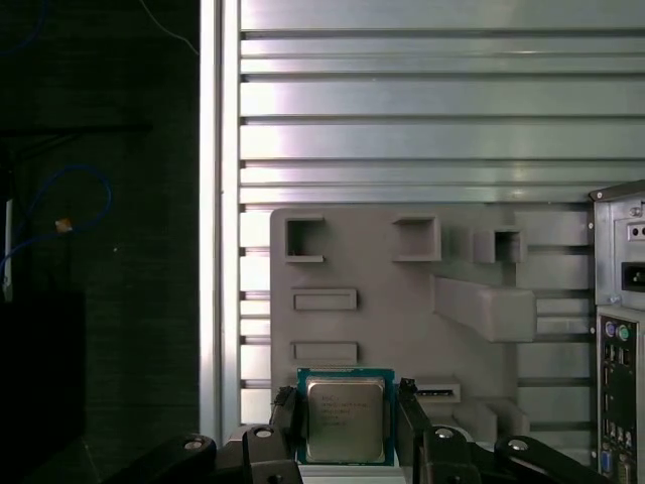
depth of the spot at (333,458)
15.0 cm.
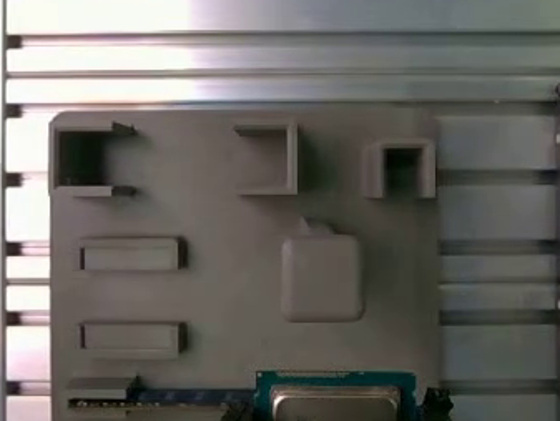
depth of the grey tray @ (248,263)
37.3 cm.
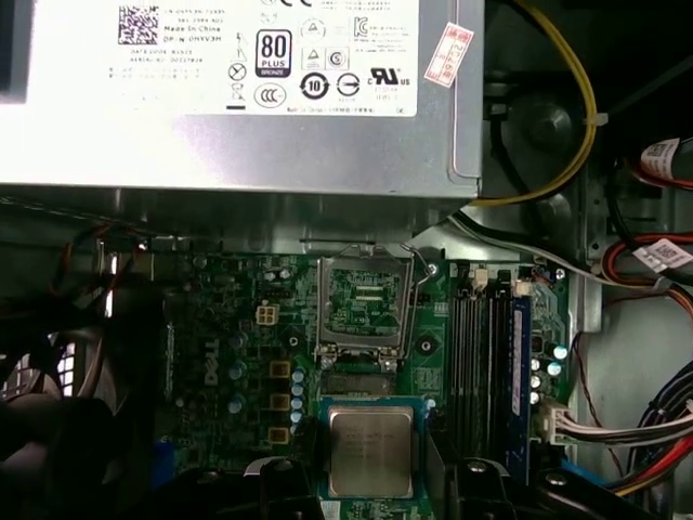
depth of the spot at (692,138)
17.9 cm.
